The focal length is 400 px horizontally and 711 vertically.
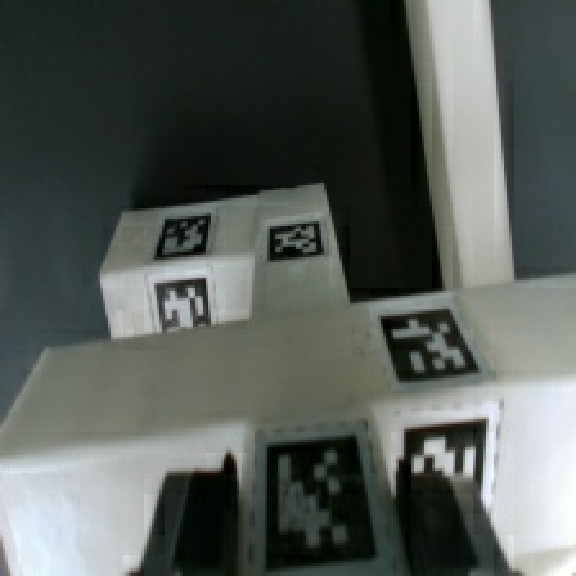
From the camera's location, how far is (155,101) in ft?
0.56

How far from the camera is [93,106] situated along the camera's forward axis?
0.17m

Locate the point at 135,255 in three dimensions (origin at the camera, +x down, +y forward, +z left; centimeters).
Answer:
(-0.5, 12.6, 4.8)

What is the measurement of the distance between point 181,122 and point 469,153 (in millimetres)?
116

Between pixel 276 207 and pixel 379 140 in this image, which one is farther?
pixel 379 140

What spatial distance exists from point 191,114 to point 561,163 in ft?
0.55

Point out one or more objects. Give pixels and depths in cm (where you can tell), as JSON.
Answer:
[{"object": "long white bar", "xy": [469, 155], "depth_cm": 15.3}, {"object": "slab", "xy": [207, 399]}, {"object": "small two-tagged block", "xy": [232, 258], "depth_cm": 12.1}]

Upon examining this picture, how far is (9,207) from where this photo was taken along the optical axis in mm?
179

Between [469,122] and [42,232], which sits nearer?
[469,122]

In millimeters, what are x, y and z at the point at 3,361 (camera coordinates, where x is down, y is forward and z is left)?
(21, 196, 139)

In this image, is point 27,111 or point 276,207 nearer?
point 276,207

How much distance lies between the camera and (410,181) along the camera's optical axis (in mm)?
182

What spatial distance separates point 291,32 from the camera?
0.17 metres

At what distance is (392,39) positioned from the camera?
0.17 meters

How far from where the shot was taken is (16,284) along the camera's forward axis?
0.616ft

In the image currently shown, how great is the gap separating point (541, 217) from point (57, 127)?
8.55 inches

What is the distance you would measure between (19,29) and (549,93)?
22.3cm

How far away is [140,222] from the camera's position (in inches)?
6.78
